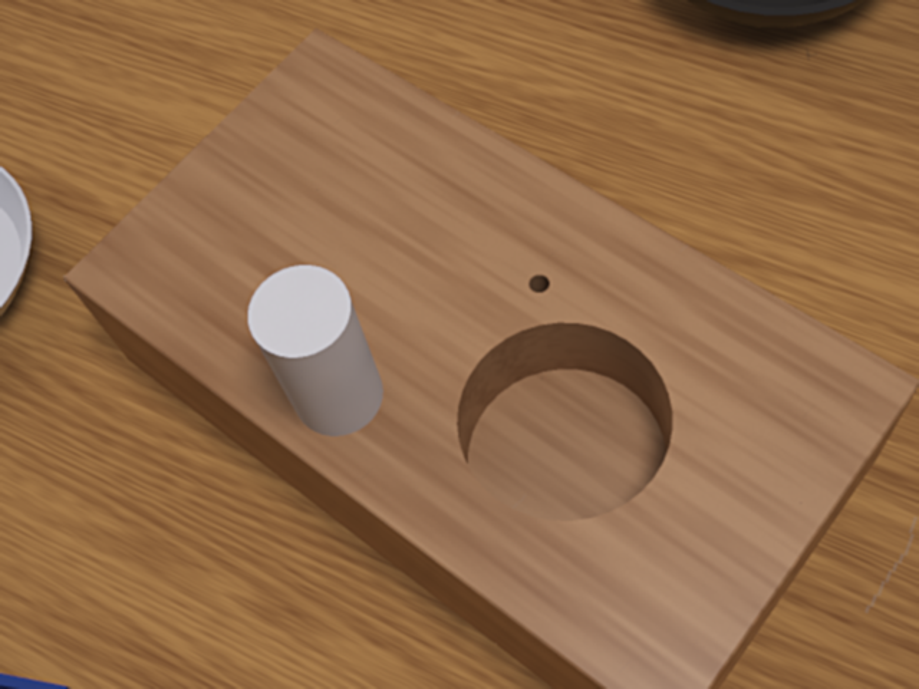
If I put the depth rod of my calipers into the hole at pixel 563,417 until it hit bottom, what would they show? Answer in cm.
3
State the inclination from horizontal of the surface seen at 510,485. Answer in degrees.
0
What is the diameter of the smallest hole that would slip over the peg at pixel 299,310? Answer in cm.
2
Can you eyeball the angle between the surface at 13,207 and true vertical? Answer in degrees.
32
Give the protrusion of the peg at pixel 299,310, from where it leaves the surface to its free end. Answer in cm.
4
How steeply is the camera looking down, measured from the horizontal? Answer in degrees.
63
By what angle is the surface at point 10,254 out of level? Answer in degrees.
0
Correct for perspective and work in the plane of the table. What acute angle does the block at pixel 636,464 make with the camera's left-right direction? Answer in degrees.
39
